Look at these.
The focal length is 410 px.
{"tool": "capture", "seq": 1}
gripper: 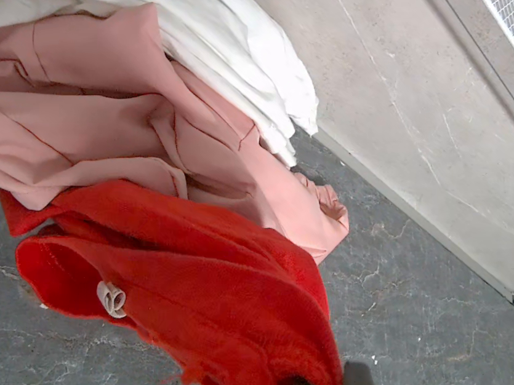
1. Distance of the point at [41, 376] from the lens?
32.0 centimeters.
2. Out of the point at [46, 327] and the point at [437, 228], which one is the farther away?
The point at [437, 228].
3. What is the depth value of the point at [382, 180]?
63.1 centimeters.
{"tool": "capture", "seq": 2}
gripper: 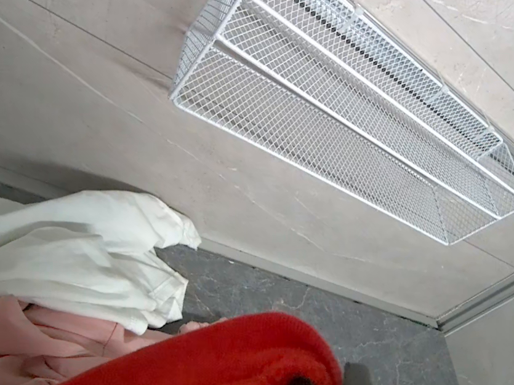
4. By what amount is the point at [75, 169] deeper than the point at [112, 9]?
16.3 centimeters.
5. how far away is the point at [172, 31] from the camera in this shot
46.8 centimeters.
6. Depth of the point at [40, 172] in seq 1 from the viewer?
25.1 centimeters.
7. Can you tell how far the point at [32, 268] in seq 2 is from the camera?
43.3 centimeters.
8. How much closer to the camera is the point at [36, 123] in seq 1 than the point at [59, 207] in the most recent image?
25.1 centimeters.
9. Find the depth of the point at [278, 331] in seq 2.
9.9 centimeters.
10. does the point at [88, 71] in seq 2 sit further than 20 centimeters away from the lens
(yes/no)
Yes.
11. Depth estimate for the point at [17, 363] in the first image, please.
31.4 centimeters.
